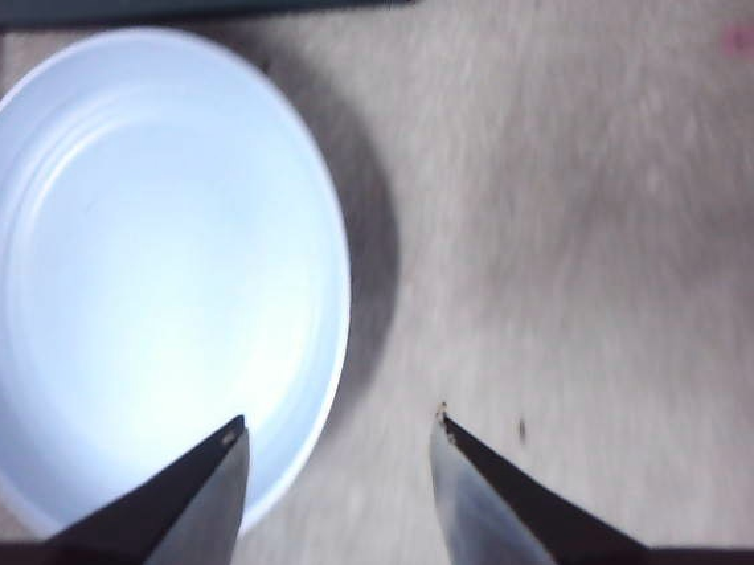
The plate @ (140, 261) is the target. How far do I shift sideways and vertically to align? I need it in meters.
Left: 0.088m; up: 0.000m
how far away is the plate @ (140, 261) from the camera in this shot
I need it in meters.
0.259m
